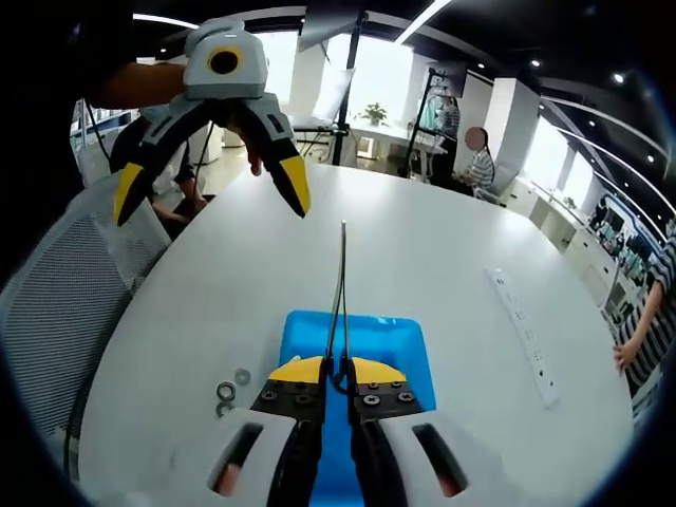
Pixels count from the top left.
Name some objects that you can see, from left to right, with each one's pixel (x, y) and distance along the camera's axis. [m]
metal nut: [222, 407], 0.147 m
metal nut: [225, 391], 0.160 m
metal nut: [242, 377], 0.175 m
metal nut: [372, 400], 0.069 m
green potted plant: [375, 113], 2.542 m
blue plastic tray: [399, 343], 0.206 m
gray mesh chair: [504, 175], 1.589 m

